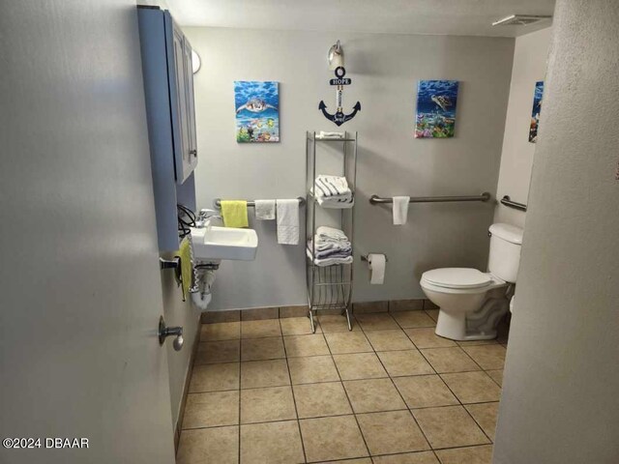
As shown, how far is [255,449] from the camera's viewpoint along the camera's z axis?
2.00 m

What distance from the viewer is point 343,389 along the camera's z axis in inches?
96.9

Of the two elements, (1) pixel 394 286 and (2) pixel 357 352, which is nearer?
(2) pixel 357 352

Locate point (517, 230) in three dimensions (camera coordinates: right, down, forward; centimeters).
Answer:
(143, -1, 292)

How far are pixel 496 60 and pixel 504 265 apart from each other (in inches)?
58.0

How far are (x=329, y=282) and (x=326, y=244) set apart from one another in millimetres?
476

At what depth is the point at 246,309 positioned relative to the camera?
3258mm

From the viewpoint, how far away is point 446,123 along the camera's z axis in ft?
10.2

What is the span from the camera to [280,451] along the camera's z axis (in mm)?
1985

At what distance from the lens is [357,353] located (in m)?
2.86

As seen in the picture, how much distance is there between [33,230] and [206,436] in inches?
73.1

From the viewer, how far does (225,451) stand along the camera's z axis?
6.50 ft

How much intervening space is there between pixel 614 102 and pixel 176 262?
4.42 feet

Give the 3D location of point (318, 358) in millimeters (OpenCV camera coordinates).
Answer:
(60, 824, 2783)

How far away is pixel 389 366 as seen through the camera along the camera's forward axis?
270cm

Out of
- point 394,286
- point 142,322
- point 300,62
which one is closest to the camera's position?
point 142,322

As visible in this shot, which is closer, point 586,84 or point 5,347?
point 5,347

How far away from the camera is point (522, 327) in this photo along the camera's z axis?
4.16 ft

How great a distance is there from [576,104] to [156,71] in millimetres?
1190

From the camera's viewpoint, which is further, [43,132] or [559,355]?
[559,355]

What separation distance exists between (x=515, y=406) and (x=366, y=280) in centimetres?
208

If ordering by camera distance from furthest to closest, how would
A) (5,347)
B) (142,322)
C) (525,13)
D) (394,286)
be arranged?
(394,286), (525,13), (142,322), (5,347)

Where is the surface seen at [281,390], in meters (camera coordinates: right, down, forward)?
(-0.16, 0.91, 2.45)
